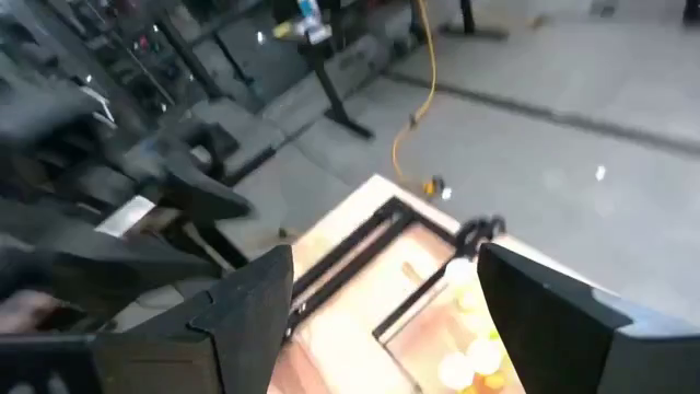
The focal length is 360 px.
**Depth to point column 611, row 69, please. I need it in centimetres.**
205.9 cm

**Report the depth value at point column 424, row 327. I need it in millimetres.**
396 mm

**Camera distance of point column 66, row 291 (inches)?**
7.6 in

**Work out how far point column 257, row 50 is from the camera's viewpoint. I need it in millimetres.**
3498 mm

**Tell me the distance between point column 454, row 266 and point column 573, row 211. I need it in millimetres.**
1450 mm

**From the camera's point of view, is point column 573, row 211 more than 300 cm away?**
no

